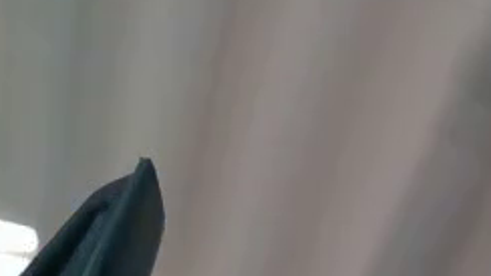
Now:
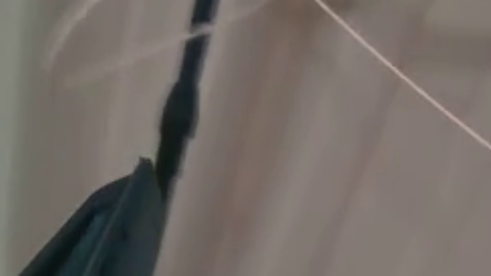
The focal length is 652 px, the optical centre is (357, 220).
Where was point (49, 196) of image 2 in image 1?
[314, 170]
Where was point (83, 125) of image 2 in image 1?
[364, 102]
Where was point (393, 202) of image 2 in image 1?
out of view
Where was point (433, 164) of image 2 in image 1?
out of view
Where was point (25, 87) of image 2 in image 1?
[321, 51]
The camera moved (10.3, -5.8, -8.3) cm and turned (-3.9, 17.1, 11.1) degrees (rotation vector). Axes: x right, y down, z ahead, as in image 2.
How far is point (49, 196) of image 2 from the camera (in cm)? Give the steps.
Match in image 1: (314, 170)
Lens distortion: small
With the camera's turn undone = (314, 170) rotated by (3.9, -17.1, -11.1) degrees = (94, 150)
Disparity in y = 150 - 196 = -46 px
Pixels from centre = 150 - 220 = -70 px
Depth = (focal length * move down - pixels from centre * move ahead) / disparity = (652 * (-5.8) - (-70) * (-8.3)) / (-46) = (-3781.6 - 581) / (-46) = -4362.6 / (-46) = 94.8 cm
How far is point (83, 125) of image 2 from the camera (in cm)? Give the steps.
Match in image 1: (364, 102)
Lens distortion: small
With the camera's turn undone = (364, 102) rotated by (3.9, -17.1, -11.1) degrees = (134, 69)
Disparity in y = 69 - 125 = -56 px
Pixels from centre = 69 - 220 = -151 px
Depth = (focal length * move down - pixels from centre * move ahead) / disparity = (652 * (-5.8) - (-151) * (-8.3)) / (-56) = (-3781.6 - 1253.3) / (-56) = -5034.9 / (-56) = 89.9 cm
